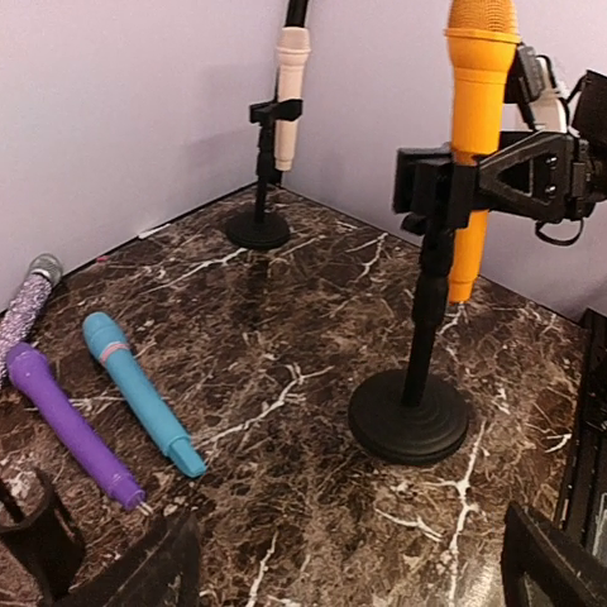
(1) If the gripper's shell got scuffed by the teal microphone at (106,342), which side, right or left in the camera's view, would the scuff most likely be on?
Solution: left
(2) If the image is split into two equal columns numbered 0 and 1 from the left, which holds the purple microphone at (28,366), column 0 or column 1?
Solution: column 0
